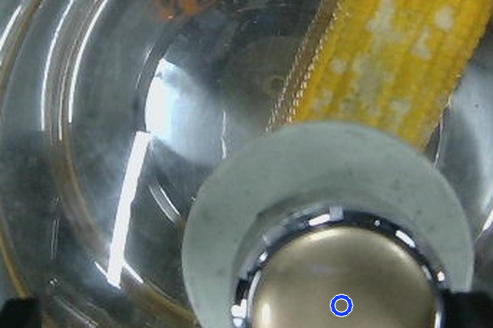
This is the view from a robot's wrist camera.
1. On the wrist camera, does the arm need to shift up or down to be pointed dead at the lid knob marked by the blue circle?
up
